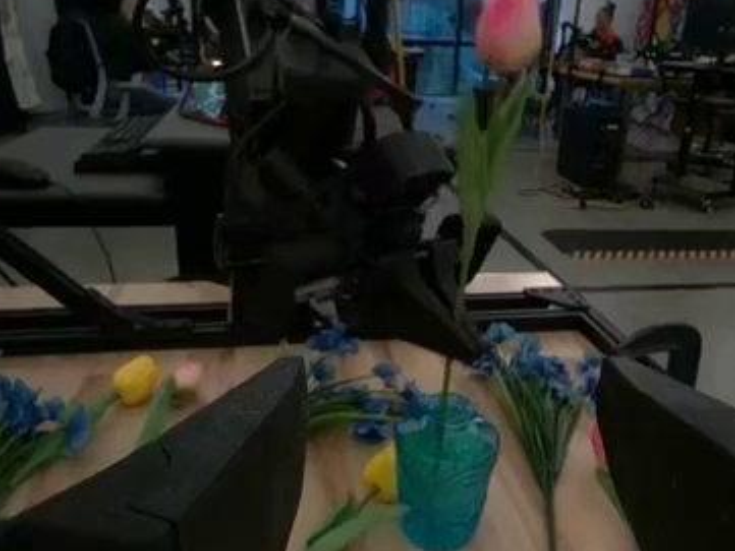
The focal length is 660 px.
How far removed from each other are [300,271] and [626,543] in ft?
0.947

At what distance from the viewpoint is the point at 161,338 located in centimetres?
67.4

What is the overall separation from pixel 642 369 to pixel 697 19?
15.874 ft

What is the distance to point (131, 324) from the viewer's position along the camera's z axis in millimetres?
668

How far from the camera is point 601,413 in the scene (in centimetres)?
10.6

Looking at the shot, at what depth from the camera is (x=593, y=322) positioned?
726mm

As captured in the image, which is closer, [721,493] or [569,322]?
[721,493]

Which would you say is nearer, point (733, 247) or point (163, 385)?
point (163, 385)

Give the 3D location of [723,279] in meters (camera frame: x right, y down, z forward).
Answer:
(1.712, 0.020, 3.099)

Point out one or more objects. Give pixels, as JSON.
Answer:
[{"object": "pink tulip", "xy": [510, 25]}]

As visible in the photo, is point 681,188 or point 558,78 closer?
point 681,188

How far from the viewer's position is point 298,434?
0.315 ft

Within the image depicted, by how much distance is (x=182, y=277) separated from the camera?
97.2cm

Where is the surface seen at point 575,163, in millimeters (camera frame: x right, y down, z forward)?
(1453, -782, 4566)

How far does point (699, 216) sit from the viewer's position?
13.328 ft

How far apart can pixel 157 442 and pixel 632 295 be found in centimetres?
307.0

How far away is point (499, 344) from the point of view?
64.2cm

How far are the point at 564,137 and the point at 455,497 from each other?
4592mm
